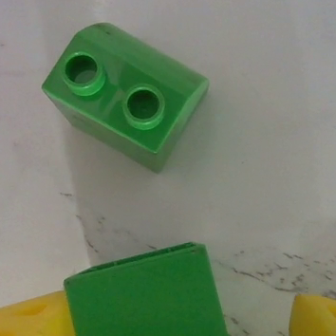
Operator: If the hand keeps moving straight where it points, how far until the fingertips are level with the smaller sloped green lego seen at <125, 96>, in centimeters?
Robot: 1.4 centimeters.
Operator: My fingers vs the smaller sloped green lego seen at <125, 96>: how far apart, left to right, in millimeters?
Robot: Left by 14 millimeters.
